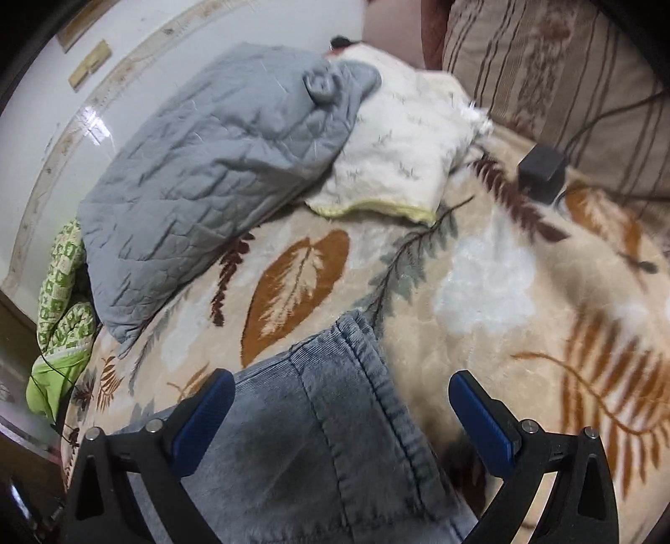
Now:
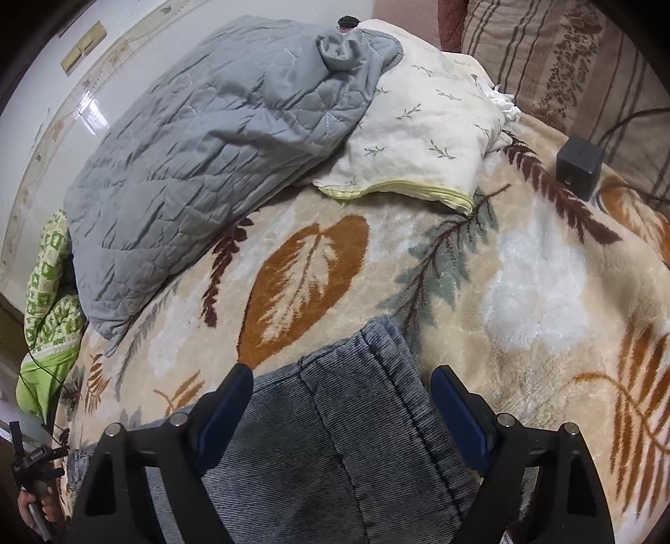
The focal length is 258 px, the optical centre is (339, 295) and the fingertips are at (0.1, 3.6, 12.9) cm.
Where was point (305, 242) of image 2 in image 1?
[298, 253]
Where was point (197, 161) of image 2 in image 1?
[205, 184]
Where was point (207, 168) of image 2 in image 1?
[213, 190]
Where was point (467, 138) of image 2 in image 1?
[431, 159]
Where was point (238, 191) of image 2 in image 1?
[241, 210]
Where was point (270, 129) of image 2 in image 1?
[266, 158]
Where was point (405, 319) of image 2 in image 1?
[374, 313]
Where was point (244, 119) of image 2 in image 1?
[244, 148]
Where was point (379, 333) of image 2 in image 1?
[348, 322]
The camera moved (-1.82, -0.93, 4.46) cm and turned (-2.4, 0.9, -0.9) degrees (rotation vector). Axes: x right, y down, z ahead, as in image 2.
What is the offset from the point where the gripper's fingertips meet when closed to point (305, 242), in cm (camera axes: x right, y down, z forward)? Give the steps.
In image 1: (298, 253)
Lens distortion: small
With the camera's turn undone = (298, 253) rotated by (2.4, -0.9, 0.9) degrees = (294, 241)
Shift in x = 294 − 305 = -11 px
Pixels from centre = 294 − 339 = -45 px
Depth = (focal length × move right − pixels from centre × move ahead) ÷ shift = (258 × (-1.82) − (-45) × 4.46) ÷ (-11) = (-469.56 − (-200.7)) ÷ (-11) = -268.86 ÷ (-11) = 24.4 cm
Right of the camera ≈ -3.3 cm
Down from the camera ≈ -5.2 cm
From the fingertips = (right, down, depth) − fingertips = (-3.3, -5.2, 24.4) − (0.1, 3.6, 12.9) = (-3.4, -8.8, 11.5) cm
Between the fingers? no
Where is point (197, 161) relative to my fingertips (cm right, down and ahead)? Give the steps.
In image 1: (205, 184)
Lens distortion: too large to triangulate
Estimated depth ≈ 22.0 cm
Right of the camera ≈ -15.4 cm
Down from the camera ≈ -14.5 cm
From the fingertips = (right, down, depth) − fingertips = (-15.4, -14.5, 22.0) − (0.1, 3.6, 12.9) = (-15.5, -18.1, 9.1) cm
Between the fingers? no
